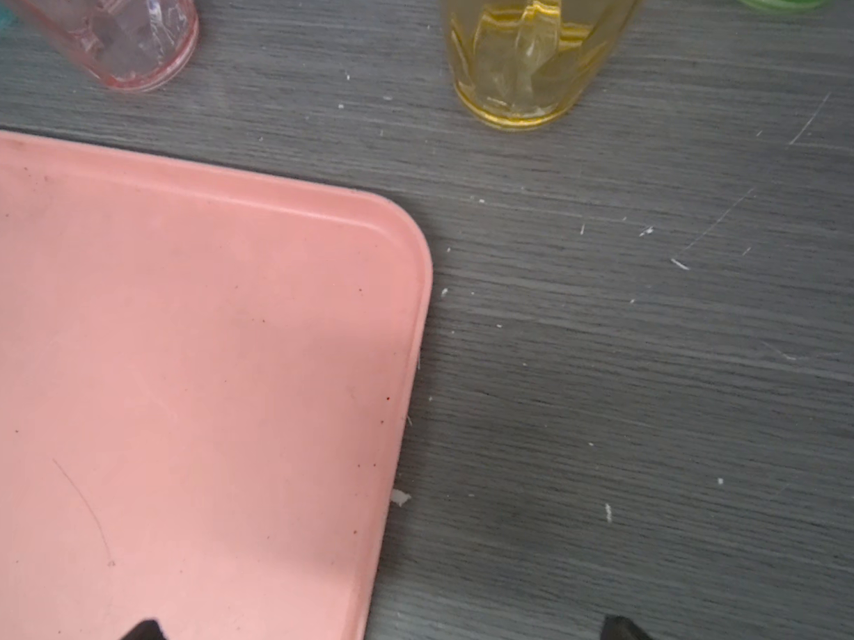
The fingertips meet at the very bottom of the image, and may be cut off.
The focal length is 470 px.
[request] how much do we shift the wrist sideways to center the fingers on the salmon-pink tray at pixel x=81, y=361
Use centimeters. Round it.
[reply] Left 13cm
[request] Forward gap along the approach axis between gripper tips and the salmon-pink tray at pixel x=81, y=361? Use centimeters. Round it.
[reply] 12cm
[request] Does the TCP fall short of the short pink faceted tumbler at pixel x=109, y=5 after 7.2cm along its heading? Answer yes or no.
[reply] Yes
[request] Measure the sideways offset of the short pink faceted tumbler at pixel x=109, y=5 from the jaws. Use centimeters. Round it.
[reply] Left 11cm
